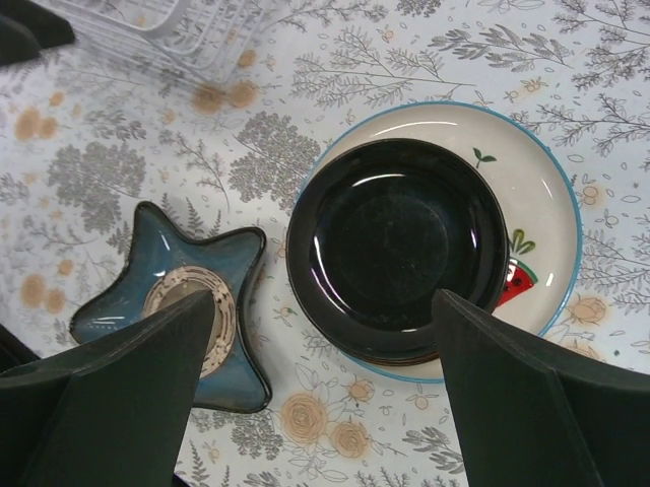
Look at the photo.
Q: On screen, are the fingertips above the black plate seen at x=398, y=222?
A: no
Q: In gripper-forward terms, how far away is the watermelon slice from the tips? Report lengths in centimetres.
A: approximately 7.7 centimeters
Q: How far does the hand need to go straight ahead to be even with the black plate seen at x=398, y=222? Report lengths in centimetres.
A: approximately 11.4 centimeters
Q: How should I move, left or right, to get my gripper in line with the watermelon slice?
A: right
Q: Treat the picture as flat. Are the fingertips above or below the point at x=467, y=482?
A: above
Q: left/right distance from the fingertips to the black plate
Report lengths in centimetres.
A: right: 5.2 centimeters
